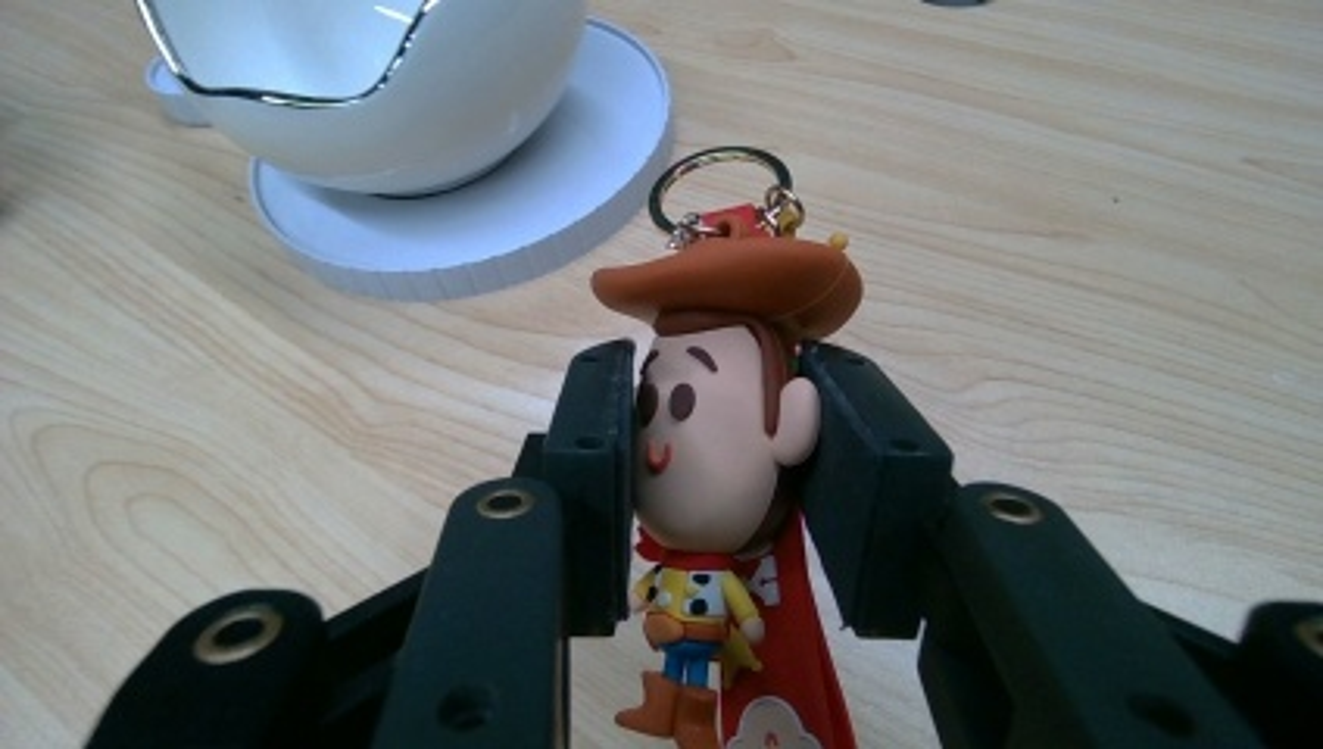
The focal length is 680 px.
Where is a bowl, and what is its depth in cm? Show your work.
Pixel: (382, 95)
Opposite edges: (191, 98), (556, 98)
Size in pixels = 556 − 191 = 365 px
Real size ≈ 10.7 cm
Distance from the camera = focal length × real size / size in pixels = 680 × 10.7 / 365 = 19.9 cm
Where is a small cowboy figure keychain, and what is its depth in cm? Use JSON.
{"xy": [750, 288], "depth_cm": 9.2}
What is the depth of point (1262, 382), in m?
0.190
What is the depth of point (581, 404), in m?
0.087
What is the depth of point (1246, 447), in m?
0.180
